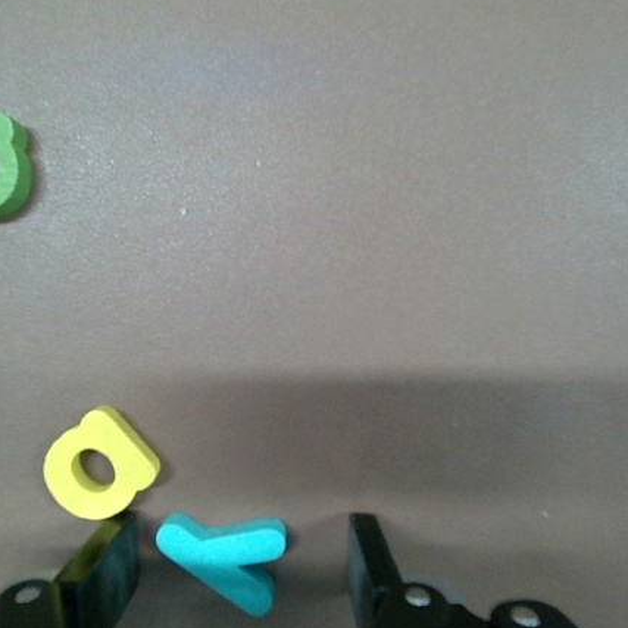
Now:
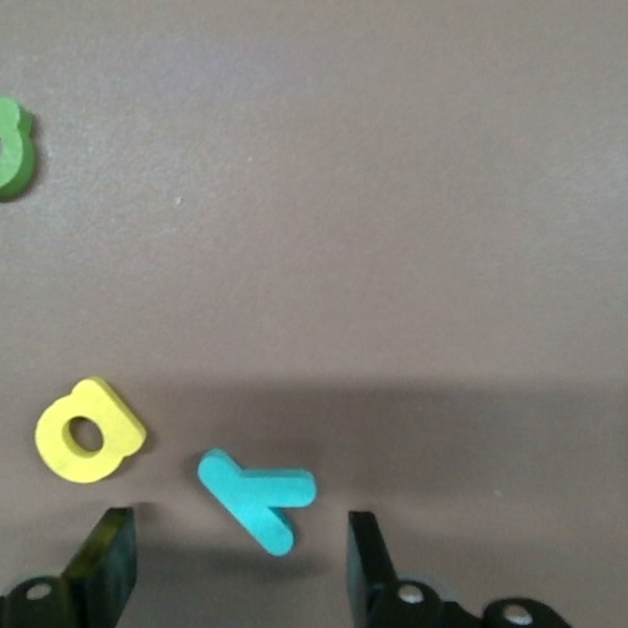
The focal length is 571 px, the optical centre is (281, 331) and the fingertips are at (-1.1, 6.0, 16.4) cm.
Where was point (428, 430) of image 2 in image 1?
[458, 438]
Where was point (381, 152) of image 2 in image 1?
[401, 147]
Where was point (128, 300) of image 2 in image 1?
[135, 320]
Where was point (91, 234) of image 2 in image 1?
[94, 251]
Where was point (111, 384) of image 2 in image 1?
[121, 413]
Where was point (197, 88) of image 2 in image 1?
[199, 91]
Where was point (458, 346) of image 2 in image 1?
[492, 352]
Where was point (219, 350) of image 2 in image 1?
[234, 369]
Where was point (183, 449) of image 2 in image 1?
[199, 477]
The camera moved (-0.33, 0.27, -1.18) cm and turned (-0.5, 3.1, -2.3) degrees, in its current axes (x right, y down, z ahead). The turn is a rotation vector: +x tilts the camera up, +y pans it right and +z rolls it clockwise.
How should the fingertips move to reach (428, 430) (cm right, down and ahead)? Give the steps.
Same point in image 1: (458, 438)
Lens distortion: small
Corrected for the turn = (458, 438) rotated by (0.5, -3.1, 2.3) degrees = (420, 438)
Parallax in x = 420 − 428 = -8 px, too small to triangulate
Depth by eye ≈ 16.5 cm
Right of the camera = (x − centre x) × depth ÷ focal length = (428 − 281) × 16.5 ÷ 571 = 4.2 cm
Down from the camera = (y − centre y) × depth ÷ focal length = (430 − 331) × 16.5 ÷ 571 = 2.9 cm
Offset = (right, down, depth) − fingertips = (4.2, 2.9, 16.5) − (-1.1, 6.0, 16.4) = (5.3, -3.1, 0.1) cm
Between the fingers? no
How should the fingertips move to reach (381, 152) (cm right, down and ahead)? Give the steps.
Same point in image 1: (401, 147)
Lens distortion: small
Corrected for the turn = (401, 147) rotated by (0.5, -3.1, 2.3) degrees = (377, 148)
Parallax in x = 377 − 381 = -4 px, too small to triangulate
Depth by eye ≈ 16.0 cm
Right of the camera = (x − centre x) × depth ÷ focal length = (381 − 281) × 16.0 ÷ 571 = 2.8 cm
Down from the camera = (y − centre y) × depth ÷ focal length = (152 − 331) × 16.0 ÷ 571 = -5.0 cm
Offset = (right, down, depth) − fingertips = (2.8, -5.0, 16.0) − (-1.1, 6.0, 16.4) = (3.9, -11.0, -0.4) cm
Between the fingers? no
